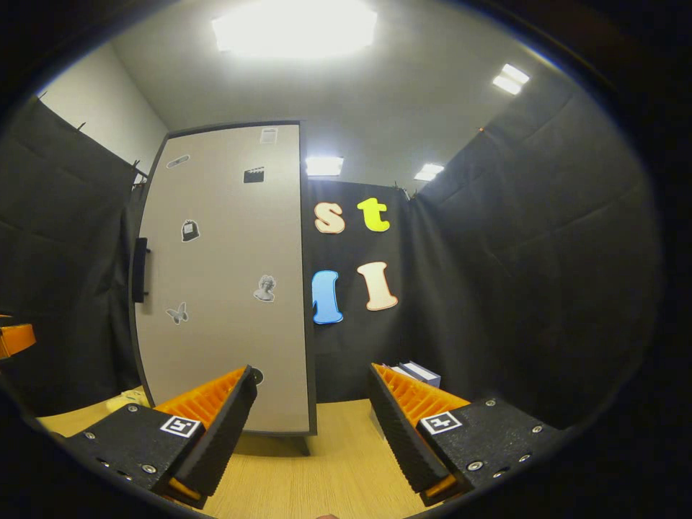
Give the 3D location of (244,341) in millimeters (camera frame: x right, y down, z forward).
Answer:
(-180, 171, 364)

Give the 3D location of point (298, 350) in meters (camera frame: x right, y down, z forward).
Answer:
(-0.082, 0.188, 0.380)

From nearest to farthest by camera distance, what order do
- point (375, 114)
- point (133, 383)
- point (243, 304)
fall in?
point (243, 304) < point (133, 383) < point (375, 114)

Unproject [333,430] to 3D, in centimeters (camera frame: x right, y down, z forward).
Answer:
(-0.9, 55.1, 48.5)

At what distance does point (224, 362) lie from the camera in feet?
1.136

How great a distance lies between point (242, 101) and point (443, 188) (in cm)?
252.8

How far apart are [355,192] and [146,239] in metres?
1.437

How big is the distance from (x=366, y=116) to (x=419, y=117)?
0.679 meters

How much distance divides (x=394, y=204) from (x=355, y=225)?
338mm

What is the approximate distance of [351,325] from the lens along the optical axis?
1261 mm

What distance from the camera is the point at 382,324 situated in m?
1.195

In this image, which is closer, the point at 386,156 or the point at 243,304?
the point at 243,304

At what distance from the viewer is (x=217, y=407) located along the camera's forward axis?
0.276 feet

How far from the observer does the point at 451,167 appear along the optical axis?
108.4 cm

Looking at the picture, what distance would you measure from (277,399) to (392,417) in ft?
1.192

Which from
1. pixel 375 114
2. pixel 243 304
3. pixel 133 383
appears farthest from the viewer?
pixel 375 114

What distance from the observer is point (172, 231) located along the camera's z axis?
1.219 ft

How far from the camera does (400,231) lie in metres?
1.458

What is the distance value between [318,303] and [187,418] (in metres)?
1.275

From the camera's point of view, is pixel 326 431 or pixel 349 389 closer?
pixel 326 431

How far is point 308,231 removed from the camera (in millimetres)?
425

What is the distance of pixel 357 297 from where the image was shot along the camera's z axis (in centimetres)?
133.2

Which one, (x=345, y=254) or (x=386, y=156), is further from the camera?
(x=386, y=156)
